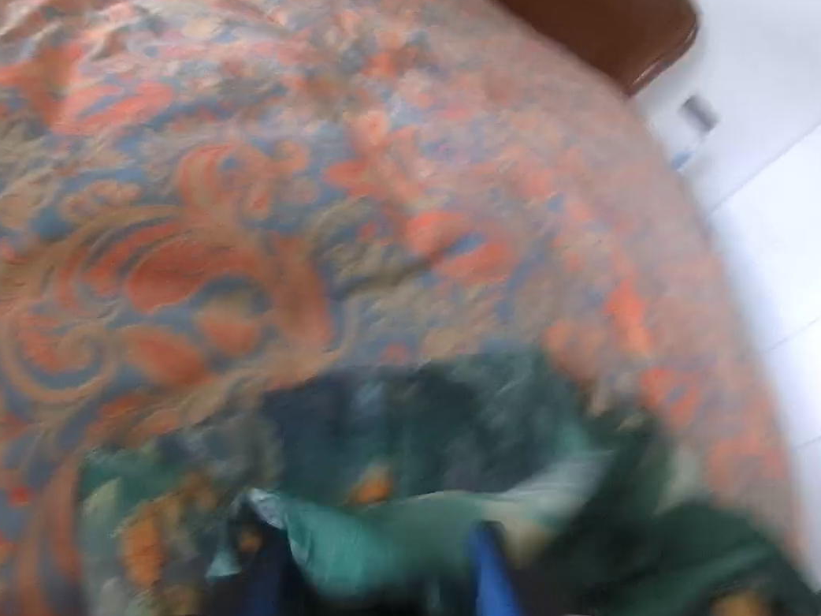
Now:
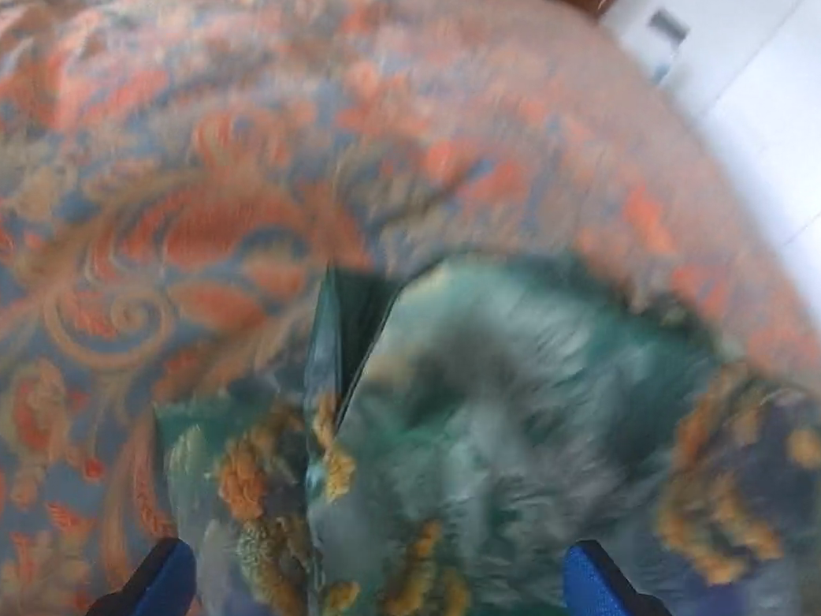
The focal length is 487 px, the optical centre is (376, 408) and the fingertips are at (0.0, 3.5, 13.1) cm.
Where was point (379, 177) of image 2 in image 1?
[356, 240]
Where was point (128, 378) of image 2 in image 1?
[64, 416]
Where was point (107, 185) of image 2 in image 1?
[83, 207]
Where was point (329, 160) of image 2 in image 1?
[309, 215]
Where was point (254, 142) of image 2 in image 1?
[237, 184]
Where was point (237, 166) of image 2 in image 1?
[214, 208]
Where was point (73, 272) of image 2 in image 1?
[35, 292]
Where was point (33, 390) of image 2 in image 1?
out of view
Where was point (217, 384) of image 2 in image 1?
[146, 437]
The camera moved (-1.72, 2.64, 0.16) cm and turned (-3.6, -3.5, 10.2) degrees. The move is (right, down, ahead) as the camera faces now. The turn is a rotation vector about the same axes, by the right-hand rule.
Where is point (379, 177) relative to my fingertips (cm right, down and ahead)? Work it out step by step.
Same point in image 1: (356, 240)
Lens distortion: too large to triangulate
Depth ≈ 28.5 cm
Right of the camera ≈ 0.2 cm
Down from the camera ≈ -14.7 cm
From the fingertips = (right, down, depth) - fingertips = (0.2, -14.7, 28.5) - (0.0, 3.5, 13.1) = (0.2, -18.2, 15.4) cm
Between the fingers? no
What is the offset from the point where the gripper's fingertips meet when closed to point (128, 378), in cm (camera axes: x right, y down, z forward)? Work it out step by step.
Same point in image 1: (64, 416)
Lens distortion: too large to triangulate
Depth ≈ 18.5 cm
Right of the camera ≈ -10.4 cm
Down from the camera ≈ -1.2 cm
From the fingertips = (right, down, depth) - fingertips = (-10.4, -1.2, 18.5) - (0.0, 3.5, 13.1) = (-10.4, -4.7, 5.4) cm
Between the fingers? no
